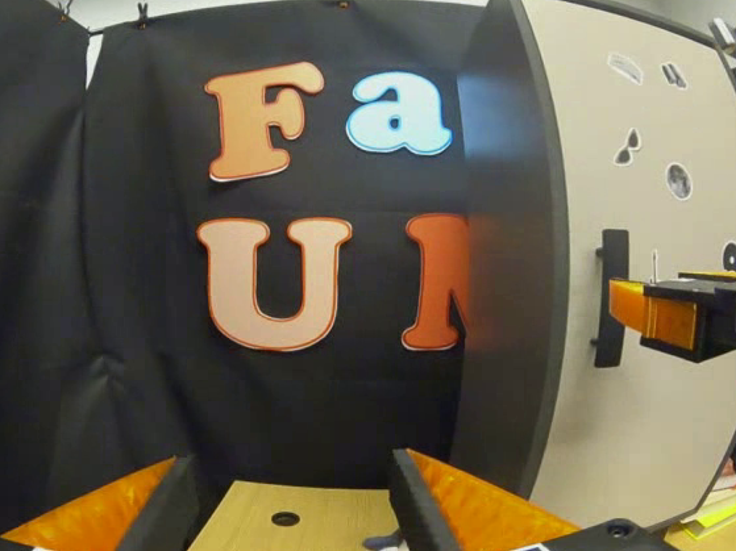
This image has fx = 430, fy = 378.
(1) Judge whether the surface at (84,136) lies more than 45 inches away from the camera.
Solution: no
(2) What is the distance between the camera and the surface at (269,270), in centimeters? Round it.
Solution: It's about 85 centimeters away.
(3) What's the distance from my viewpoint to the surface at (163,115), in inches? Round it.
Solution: 33 inches, roughly.
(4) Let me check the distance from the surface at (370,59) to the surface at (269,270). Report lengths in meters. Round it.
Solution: Best guess: 0.61 meters.
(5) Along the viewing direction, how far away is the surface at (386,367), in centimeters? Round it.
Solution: The camera is 85 centimeters from the surface at (386,367).
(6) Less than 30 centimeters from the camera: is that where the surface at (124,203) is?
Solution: no
